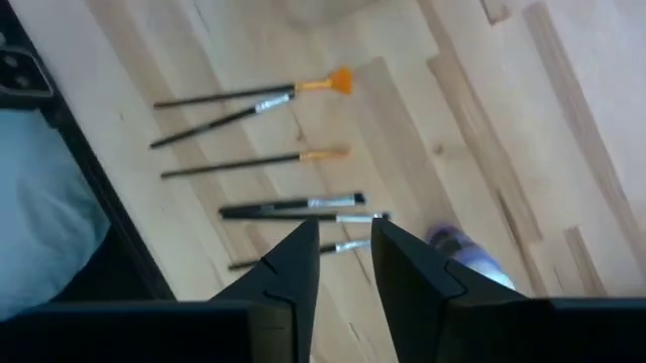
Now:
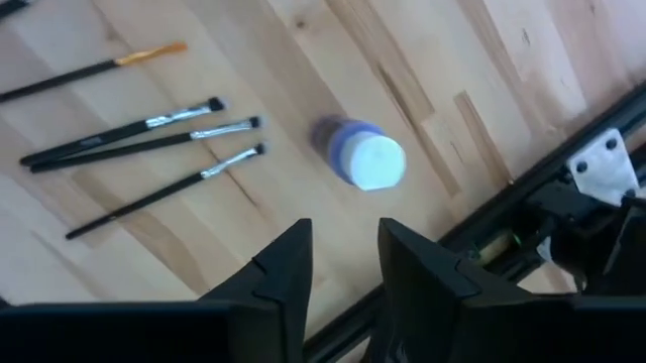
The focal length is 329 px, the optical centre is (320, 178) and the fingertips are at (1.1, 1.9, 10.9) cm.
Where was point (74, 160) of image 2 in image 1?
[250, 217]
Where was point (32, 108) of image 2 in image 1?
[236, 177]
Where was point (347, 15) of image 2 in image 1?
[480, 151]
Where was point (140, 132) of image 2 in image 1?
[300, 208]
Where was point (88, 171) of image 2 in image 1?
[257, 226]
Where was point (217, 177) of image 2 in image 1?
[346, 254]
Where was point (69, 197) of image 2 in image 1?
[239, 241]
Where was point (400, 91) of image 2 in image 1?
[513, 216]
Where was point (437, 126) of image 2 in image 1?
[543, 251]
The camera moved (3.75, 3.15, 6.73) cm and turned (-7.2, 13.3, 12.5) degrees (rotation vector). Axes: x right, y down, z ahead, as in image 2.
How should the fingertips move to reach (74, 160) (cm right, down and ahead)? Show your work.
In image 1: (250, 217)
Lens distortion: small
Corrected for the turn = (250, 217) rotated by (7.2, -13.3, -12.5) degrees = (173, 201)
Disparity in x = 173 − 74 = 99 px
Pixels from centre = 173 − 320 = -147 px
Depth = (focal length × move right − pixels from centre × move ahead) / disparity = (329 × 3.75 − (-147) × 6.73) / 99 = (1233.75 − (-989.31)) / 99 = 2223.06 / 99 = 22.5 cm
Right of the camera ≈ -17.1 cm
Down from the camera ≈ -1.2 cm
Offset = (right, down, depth) − fingertips = (-17.1, -1.2, 22.5) − (1.1, 1.9, 10.9) = (-18.2, -3.1, 11.6) cm
Would closing now pinch that exact spot? no
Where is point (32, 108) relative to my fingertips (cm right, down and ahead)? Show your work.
In image 1: (236, 177)
Lens distortion: small
Corrected for the turn = (236, 177) rotated by (7.2, -13.3, -12.5) degrees = (145, 163)
Disparity in x = 145 − 32 = 113 px
Pixels from centre = 145 − 320 = -175 px
Depth = (focal length × move right − pixels from centre × move ahead) / disparity = (329 × 3.75 − (-175) × 6.73) / 113 = (1233.75 − (-1177.75)) / 113 = 2411.5 / 113 = 21.3 cm
Right of the camera ≈ -18.9 cm
Down from the camera ≈ -4.6 cm
Offset = (right, down, depth) − fingertips = (-18.9, -4.6, 21.3) − (1.1, 1.9, 10.9) = (-20.0, -6.5, 10.4) cm
Would closing now pinch that exact spot? no
